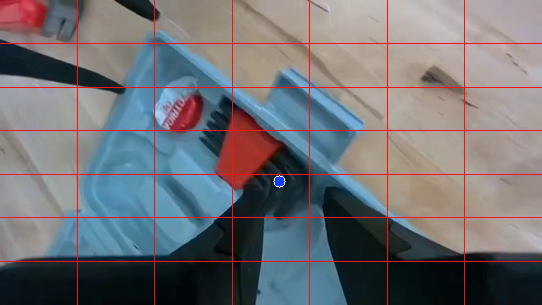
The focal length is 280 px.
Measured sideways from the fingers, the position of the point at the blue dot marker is 7 mm left.
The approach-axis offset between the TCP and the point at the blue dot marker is 19 mm.
